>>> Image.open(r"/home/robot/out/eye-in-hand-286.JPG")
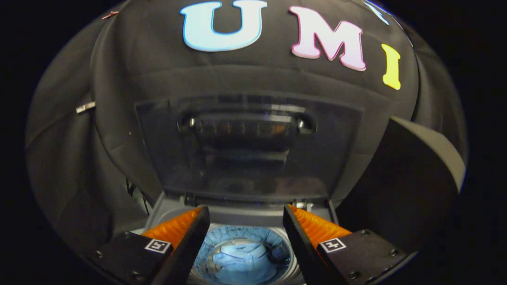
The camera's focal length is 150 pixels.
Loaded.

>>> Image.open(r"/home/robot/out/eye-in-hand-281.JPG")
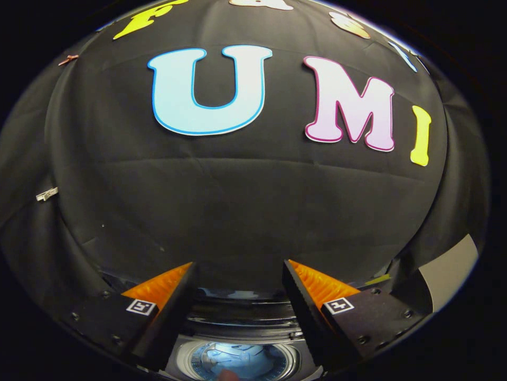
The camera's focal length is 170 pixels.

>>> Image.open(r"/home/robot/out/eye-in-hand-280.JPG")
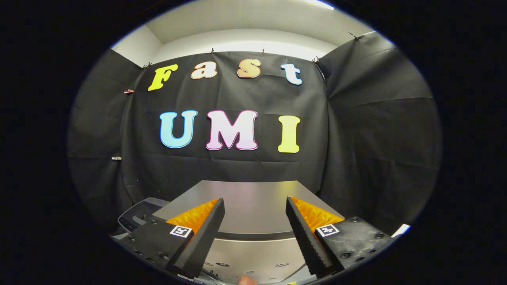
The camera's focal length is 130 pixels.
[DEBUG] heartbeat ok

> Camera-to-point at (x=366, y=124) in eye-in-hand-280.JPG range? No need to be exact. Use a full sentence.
Along the camera's viewing axis, the point at (x=366, y=124) in eye-in-hand-280.JPG is 60 cm out.
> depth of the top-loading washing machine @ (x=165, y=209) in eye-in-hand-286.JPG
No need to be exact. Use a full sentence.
From the lens, the top-loading washing machine @ (x=165, y=209) in eye-in-hand-286.JPG is about 25 cm away.
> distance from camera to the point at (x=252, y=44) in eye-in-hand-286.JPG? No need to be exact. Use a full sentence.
The scene depth at the point at (x=252, y=44) in eye-in-hand-286.JPG is 43 cm.
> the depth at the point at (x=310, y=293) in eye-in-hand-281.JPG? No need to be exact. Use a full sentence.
The estimated depth of the point at (x=310, y=293) in eye-in-hand-281.JPG from the camera is 9 cm.
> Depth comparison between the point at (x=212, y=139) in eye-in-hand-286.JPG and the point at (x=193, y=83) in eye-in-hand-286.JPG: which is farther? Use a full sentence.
Of the point at (x=212, y=139) in eye-in-hand-286.JPG and the point at (x=193, y=83) in eye-in-hand-286.JPG, the one farther from the camera is the point at (x=193, y=83) in eye-in-hand-286.JPG.
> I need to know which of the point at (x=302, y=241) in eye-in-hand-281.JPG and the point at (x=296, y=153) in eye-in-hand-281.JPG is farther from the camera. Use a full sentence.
Of the two, the point at (x=302, y=241) in eye-in-hand-281.JPG and the point at (x=296, y=153) in eye-in-hand-281.JPG, the farther is the point at (x=302, y=241) in eye-in-hand-281.JPG.
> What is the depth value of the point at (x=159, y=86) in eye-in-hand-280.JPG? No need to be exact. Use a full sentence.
The estimated depth of the point at (x=159, y=86) in eye-in-hand-280.JPG from the camera is 77 cm.
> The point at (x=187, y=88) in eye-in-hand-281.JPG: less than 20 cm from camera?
no
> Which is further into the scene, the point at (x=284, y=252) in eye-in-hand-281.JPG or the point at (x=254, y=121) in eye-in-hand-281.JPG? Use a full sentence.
Of the point at (x=284, y=252) in eye-in-hand-281.JPG and the point at (x=254, y=121) in eye-in-hand-281.JPG, the more remote from the camera is the point at (x=284, y=252) in eye-in-hand-281.JPG.
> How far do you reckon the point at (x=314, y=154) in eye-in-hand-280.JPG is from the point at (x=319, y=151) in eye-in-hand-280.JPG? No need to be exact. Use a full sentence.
In the real scene, the point at (x=314, y=154) in eye-in-hand-280.JPG and the point at (x=319, y=151) in eye-in-hand-280.JPG are separated by 5 cm, point to point.
